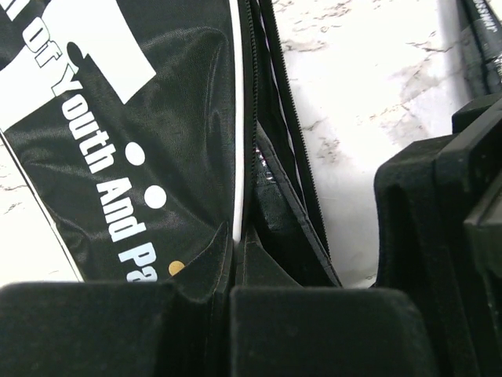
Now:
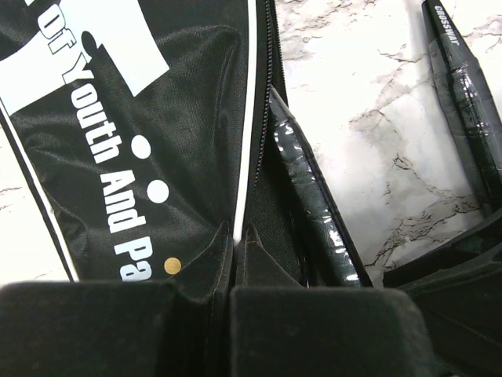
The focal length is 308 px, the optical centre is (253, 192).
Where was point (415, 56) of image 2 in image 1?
[445, 44]
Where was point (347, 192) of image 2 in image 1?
[364, 193]
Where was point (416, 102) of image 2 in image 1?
[444, 95]
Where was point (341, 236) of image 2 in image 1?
moved
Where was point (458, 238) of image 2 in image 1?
moved
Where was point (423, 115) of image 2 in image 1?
[453, 109]
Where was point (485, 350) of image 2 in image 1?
out of view
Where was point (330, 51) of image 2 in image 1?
[351, 41]
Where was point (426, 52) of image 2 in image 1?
[458, 40]
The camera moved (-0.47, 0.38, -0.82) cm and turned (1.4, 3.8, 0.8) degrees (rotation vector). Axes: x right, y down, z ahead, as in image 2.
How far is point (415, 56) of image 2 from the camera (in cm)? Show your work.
In image 1: (445, 44)
Lens distortion: small
Without the rotation = (445, 44) rotated by (-1.4, -3.8, -0.8) degrees = (414, 56)
Disparity in x = 414 - 415 = -1 px, too small to triangulate
Depth by eye ≈ 20.4 cm
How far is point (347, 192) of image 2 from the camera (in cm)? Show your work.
In image 1: (364, 193)
Lens distortion: small
Without the rotation = (364, 193) rotated by (-1.4, -3.8, -0.8) degrees = (342, 199)
Disparity in y = 199 - 192 = 7 px, too small to triangulate
Depth by eye ≈ 19.8 cm
